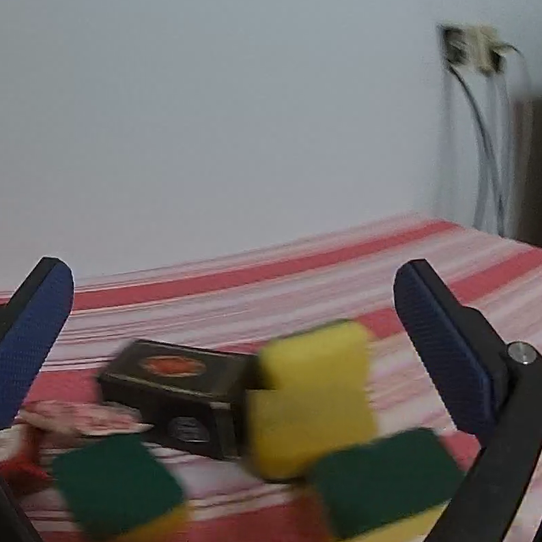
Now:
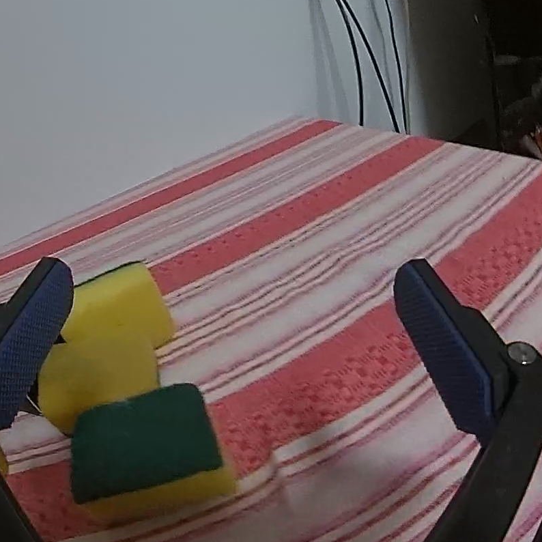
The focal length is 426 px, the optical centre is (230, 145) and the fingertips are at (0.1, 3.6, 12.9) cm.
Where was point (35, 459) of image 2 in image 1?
[223, 506]
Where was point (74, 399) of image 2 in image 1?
[296, 444]
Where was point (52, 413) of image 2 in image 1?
[262, 457]
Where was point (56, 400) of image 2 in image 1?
[275, 444]
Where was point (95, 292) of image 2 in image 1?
[313, 343]
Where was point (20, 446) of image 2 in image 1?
[204, 491]
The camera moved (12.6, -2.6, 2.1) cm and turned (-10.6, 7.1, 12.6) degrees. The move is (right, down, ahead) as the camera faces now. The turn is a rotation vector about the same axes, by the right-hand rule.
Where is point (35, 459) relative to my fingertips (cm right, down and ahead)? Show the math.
Match in image 1: (223, 506)
Lens distortion: too large to triangulate
Estimated depth ≈ 17.6 cm
Right of the camera ≈ -11.3 cm
Down from the camera ≈ 18.1 cm
From the fingertips = (right, down, depth) − fingertips = (-11.3, 18.1, 17.6) − (0.1, 3.6, 12.9) = (-11.4, 14.5, 4.7) cm
Is that point where the fingertips would close? no
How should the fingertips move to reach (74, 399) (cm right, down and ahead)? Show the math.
Match in image 1: (296, 444)
Lens distortion: too large to triangulate
Estimated depth ≈ 18.5 cm
Right of the camera ≈ -8.3 cm
Down from the camera ≈ 13.5 cm
From the fingertips = (right, down, depth) − fingertips = (-8.3, 13.5, 18.5) − (0.1, 3.6, 12.9) = (-8.4, 9.9, 5.6) cm
Is that point where the fingertips would close? no
